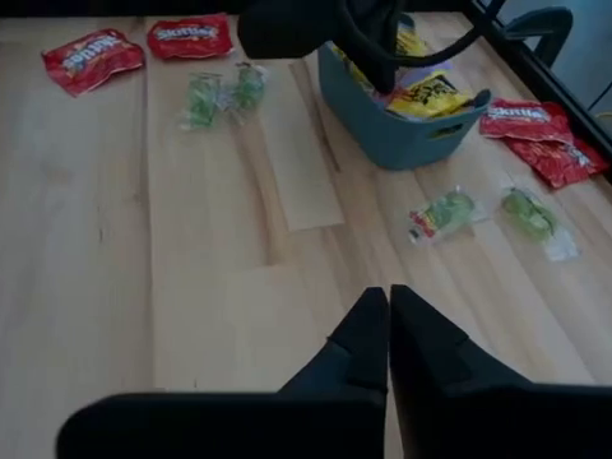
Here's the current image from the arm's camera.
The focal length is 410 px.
Looking at point 212,140 and point 112,290, what sits nearer the lens is point 112,290.
The estimated distance from point 112,290 to point 147,49 is 26.8 cm.
Point 147,49 lies at roughly 41.8 cm from the camera.
Point 342,203 has a depth from the camera of 31.6 cm.
Point 193,133 appears at a camera distance of 35.1 cm.
